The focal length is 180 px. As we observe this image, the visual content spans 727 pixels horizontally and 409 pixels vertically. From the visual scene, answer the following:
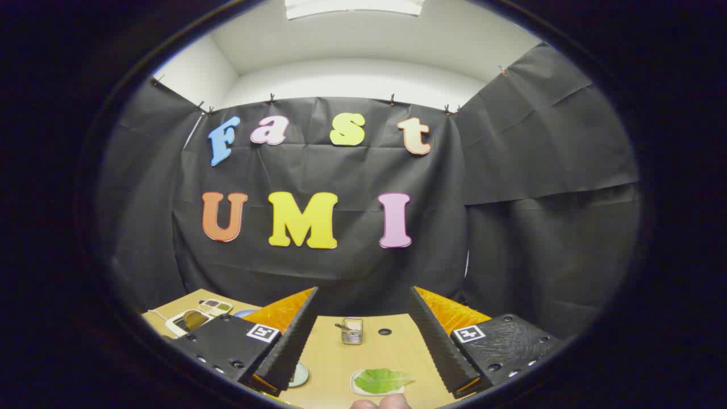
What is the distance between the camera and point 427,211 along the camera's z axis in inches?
36.72

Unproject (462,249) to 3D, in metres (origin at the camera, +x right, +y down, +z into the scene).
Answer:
(0.505, 0.258, 0.880)

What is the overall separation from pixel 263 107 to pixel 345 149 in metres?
0.709

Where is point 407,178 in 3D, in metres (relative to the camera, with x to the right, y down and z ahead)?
(0.201, -0.177, 0.933)

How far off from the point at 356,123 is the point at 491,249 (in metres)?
1.047

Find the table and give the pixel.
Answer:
(334, 358)

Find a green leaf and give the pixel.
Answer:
(382, 379)

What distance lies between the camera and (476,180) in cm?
83.3

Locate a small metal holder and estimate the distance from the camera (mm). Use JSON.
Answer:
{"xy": [352, 331], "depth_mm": 512}

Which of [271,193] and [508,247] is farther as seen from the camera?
[271,193]

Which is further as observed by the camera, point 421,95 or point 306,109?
point 421,95

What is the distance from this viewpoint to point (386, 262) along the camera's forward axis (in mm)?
887

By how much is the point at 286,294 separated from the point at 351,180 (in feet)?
2.537

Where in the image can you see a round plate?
(300, 375)

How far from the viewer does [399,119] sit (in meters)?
0.978

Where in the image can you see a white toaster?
(176, 324)

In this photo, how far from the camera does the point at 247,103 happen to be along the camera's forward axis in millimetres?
865

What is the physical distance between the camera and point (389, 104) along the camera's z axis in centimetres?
98.3

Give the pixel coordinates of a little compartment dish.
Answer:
[215,307]

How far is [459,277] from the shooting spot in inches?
33.93

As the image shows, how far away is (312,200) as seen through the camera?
881 mm

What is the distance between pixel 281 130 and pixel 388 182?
708 mm
